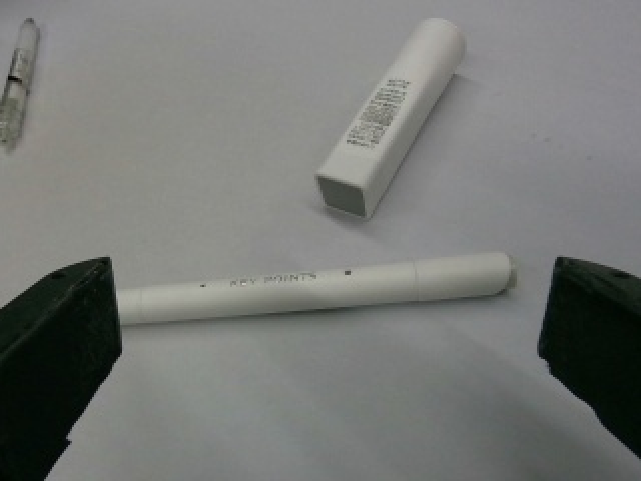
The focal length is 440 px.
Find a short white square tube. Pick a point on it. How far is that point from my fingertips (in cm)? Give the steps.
Where the fingertips would meet: at (322, 265), depth: about 11.2 cm
Short white square tube: at (393, 117), depth: about 15.5 cm
Ahead = object depth - fingertip depth = 15.5 - 11.2 = 4.3 cm
Right of the fingertips: about 2.9 cm
Down from the fingertips: about -5.0 cm
Total distance = sqrt(ahead^2 + right^2 + down^2) = sqrt(4.3^2 + 2.9^2 + (-5.0)^2) = 7.2 cm
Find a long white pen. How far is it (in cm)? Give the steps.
Location: (315, 287)
Edge pixels: (314, 274), (318, 310)
Size in the image = sqrt((318 - 314)^2 + (310 - 274)^2) = 36 px
True size: about 1.1 cm
Distance from the camera = focal length * true size / size in the image = 440 * 1.1 / 36 = 13.4 cm
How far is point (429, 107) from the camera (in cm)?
16.8
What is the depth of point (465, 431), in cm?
11.3
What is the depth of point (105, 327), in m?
0.084
